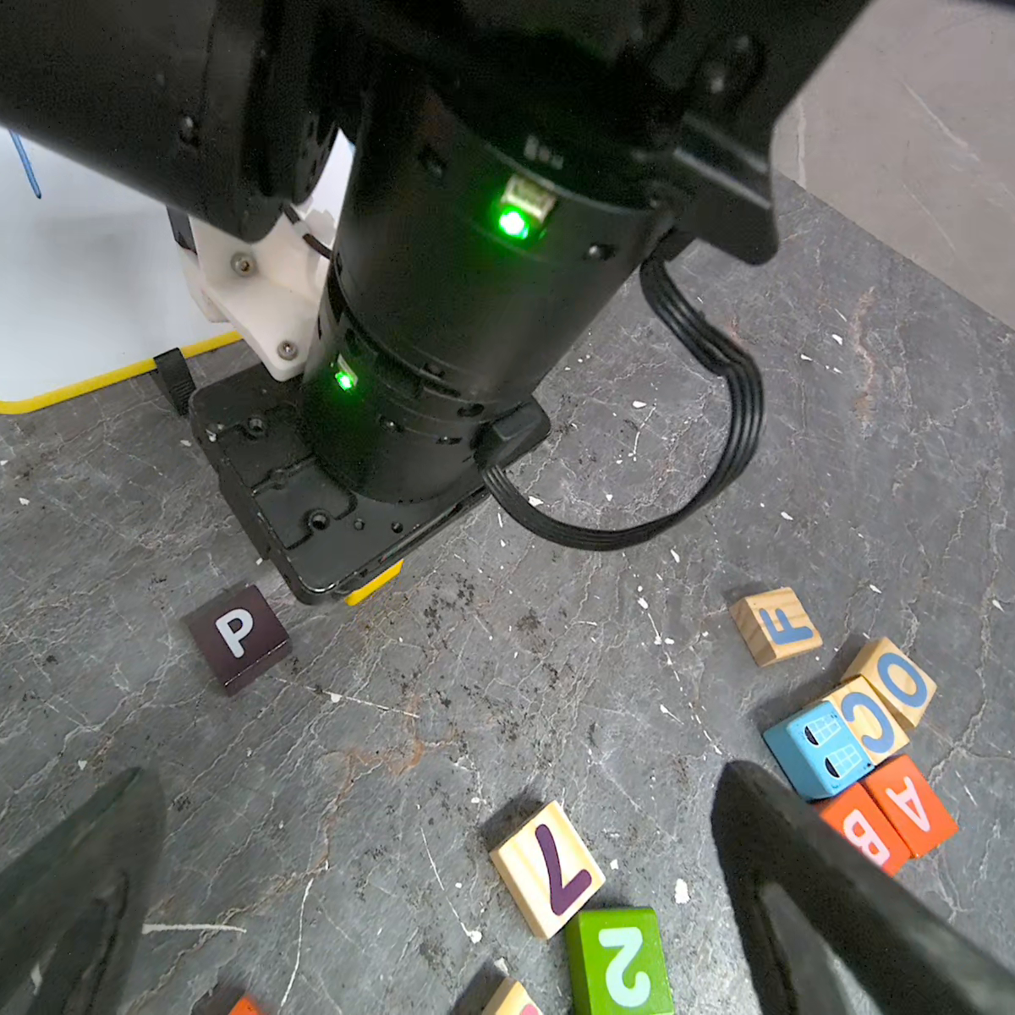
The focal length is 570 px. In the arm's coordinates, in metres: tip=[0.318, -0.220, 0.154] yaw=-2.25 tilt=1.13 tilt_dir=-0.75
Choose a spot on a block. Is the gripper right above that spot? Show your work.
Block: at (910, 803)
Spot straight below the gripper: (380, 881)
Offset right in the image ≈ 0.223 m
Offset up in the image ≈ 0.027 m
Image right, in the arm's axes = (cos(yaw), sin(yaw)) = (cos(-2.25), sin(-2.25)) = (-0.628, -0.778)
Image up, in the arm's axes = (-sin(yaw), cos(yaw)) = (0.778, -0.628)
Move = offset right × image right + offset up × image up = 0.223 × (-0.628, -0.778) + 0.027 × (0.778, -0.628) = (-0.119, -0.190) m
New position = tip + move = (0.318, -0.220) + (-0.119, -0.190) = (0.199, -0.410) m
Distance to move = √((-0.119)² + (-0.190)²) = 0.224 m
Lined up (within 0.02 m)? 0.224 ≥ 0.02, so no
